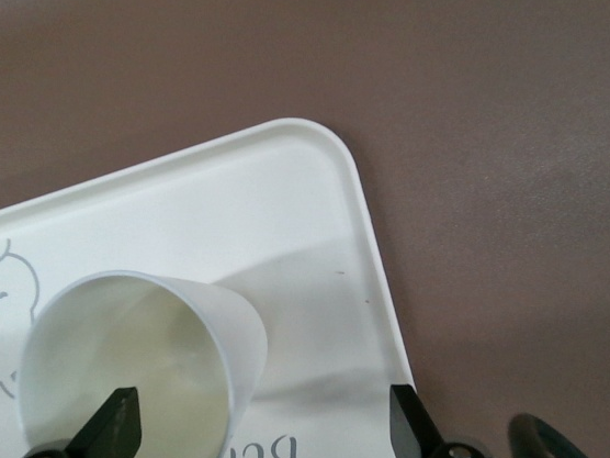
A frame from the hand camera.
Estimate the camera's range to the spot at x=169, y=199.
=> 22.0cm.
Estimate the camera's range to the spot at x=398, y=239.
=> 20.3cm.
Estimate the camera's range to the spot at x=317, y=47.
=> 21.6cm.
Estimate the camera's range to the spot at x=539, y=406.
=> 18.8cm.
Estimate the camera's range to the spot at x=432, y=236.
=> 20.1cm.
